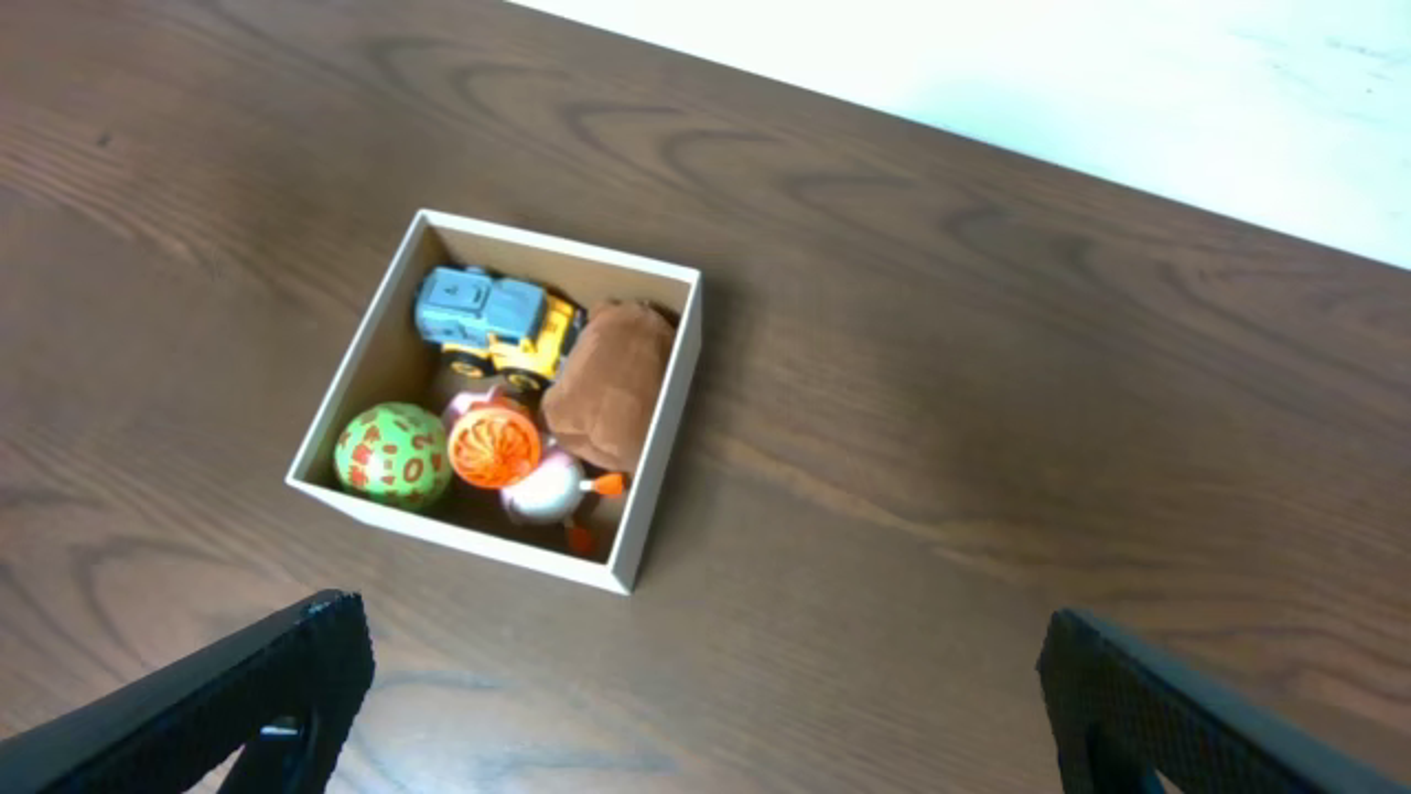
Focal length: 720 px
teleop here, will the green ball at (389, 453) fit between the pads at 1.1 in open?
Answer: no
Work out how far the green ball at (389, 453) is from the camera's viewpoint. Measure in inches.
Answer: The camera is 15.4 in from the green ball at (389, 453).
